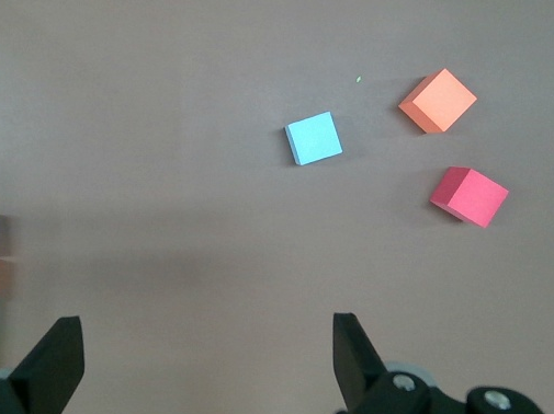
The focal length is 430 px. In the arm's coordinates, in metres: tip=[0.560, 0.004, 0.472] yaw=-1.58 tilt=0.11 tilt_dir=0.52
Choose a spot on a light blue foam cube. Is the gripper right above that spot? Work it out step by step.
Light blue foam cube: pixel (313, 136)
Where the gripper would land: (243, 200)
Gap right in the image ≈ 0.097 m
Gap up in the image ≈ 0.091 m
Image right, in the arm's axes = (cos(yaw), sin(yaw)) = (cos(-1.58), sin(-1.58)) = (-0.009, -1.000)
Image up, in the arm's axes = (-sin(yaw), cos(yaw)) = (1.000, -0.009)
Move = gap right × image right + gap up × image up = 0.097 × (-0.009, -1.000) + 0.091 × (1.000, -0.009) = (0.090, -0.098) m
New position = tip + move = (0.560, 0.004) + (0.090, -0.098) = (0.650, -0.094) m
Length of the move = √(0.090² + (-0.098)²) = 0.133 m
Lined up (within 0.02 m)? 0.133 ≥ 0.02, so no
